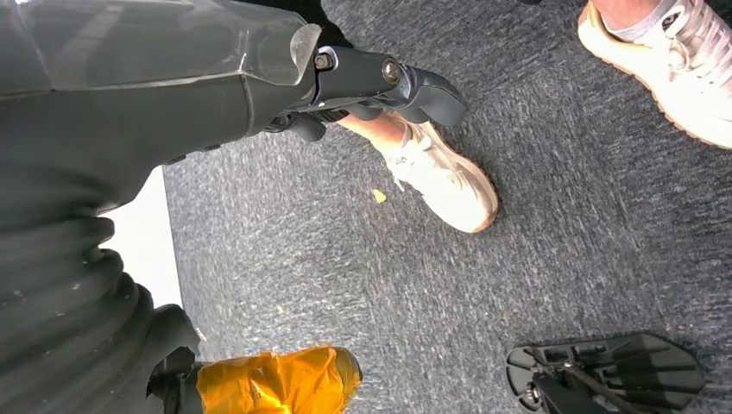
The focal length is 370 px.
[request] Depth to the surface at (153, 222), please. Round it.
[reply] Approx. 111 centimetres.
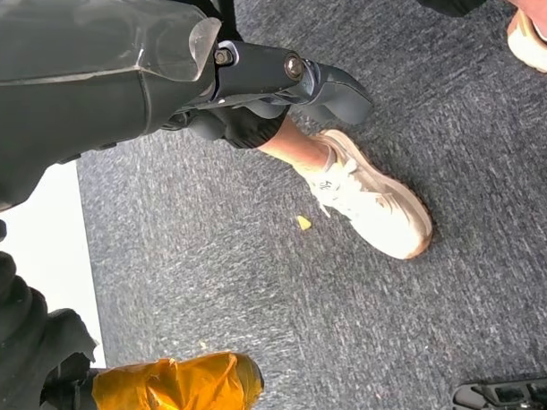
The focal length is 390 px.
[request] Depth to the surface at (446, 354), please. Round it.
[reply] Approx. 49 centimetres.
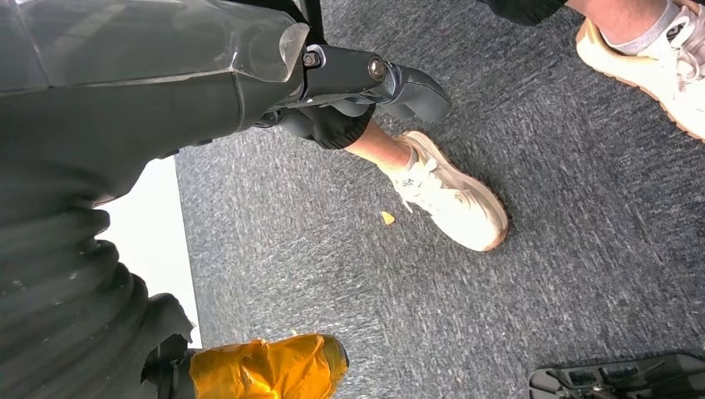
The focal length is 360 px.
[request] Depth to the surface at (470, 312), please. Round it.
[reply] Approx. 54 centimetres.
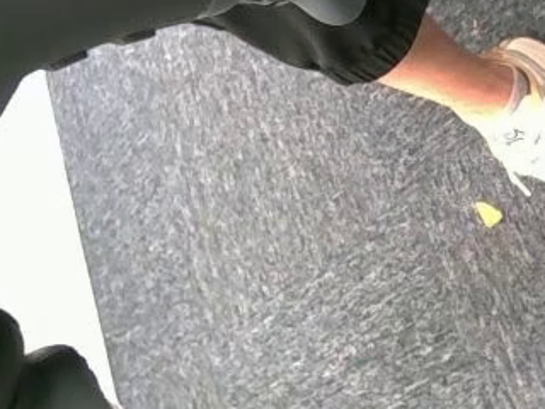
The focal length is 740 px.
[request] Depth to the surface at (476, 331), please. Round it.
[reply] Approx. 65 centimetres.
